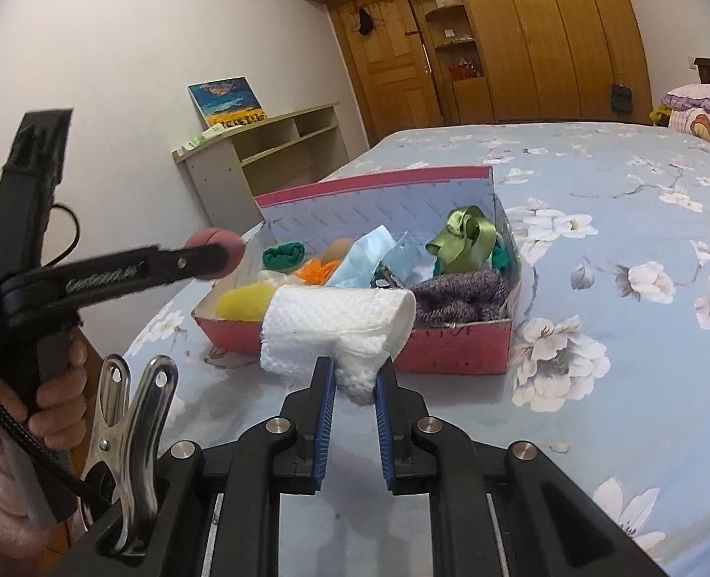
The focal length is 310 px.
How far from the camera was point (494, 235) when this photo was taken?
0.668 ft

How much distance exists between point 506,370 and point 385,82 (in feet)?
11.384

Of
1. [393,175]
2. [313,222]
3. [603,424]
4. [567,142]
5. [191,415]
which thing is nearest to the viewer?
[603,424]

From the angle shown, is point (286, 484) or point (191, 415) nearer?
point (286, 484)

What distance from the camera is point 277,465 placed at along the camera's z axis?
0.219 feet

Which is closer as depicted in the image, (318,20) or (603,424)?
(603,424)

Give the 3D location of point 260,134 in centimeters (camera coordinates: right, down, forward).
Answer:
(-57.2, -92.9, 165.3)

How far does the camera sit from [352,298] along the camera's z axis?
0.443 ft

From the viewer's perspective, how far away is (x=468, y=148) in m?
0.711

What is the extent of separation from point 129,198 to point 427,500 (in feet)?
5.035

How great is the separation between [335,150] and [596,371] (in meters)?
2.240

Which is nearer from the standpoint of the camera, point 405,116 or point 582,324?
point 582,324

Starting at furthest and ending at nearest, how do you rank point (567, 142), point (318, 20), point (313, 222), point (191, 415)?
1. point (318, 20)
2. point (567, 142)
3. point (313, 222)
4. point (191, 415)

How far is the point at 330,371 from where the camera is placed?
11.0 centimetres

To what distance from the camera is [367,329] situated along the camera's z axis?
12.4cm

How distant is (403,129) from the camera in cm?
308.1

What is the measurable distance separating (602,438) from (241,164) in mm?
1491

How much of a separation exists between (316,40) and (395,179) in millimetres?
3107

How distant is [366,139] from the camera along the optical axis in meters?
3.322

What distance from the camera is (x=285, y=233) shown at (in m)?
0.383

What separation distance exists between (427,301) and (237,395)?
6.91 inches

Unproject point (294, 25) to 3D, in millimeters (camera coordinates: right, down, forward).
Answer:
(-547, -2366, 2013)

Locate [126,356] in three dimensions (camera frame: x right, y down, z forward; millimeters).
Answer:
(-327, 97, 349)
